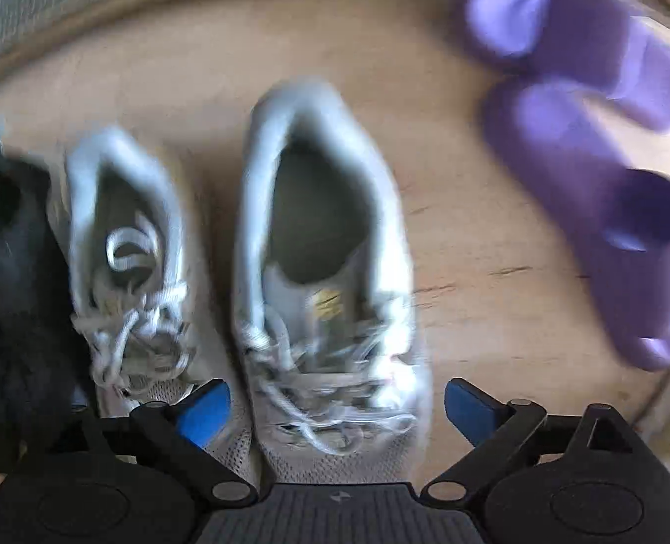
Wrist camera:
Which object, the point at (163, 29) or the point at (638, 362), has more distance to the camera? The point at (163, 29).
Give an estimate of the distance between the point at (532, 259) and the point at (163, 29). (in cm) ~34.7 centimetres.
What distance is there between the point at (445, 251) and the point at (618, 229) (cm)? ~12.7 centimetres.
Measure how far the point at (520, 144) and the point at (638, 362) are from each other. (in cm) ~18.8 centimetres.
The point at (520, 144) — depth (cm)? ~20.7 centimetres.
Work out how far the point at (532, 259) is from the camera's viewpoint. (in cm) ~22.0 centimetres.
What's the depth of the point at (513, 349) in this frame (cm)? ~21.7 centimetres.
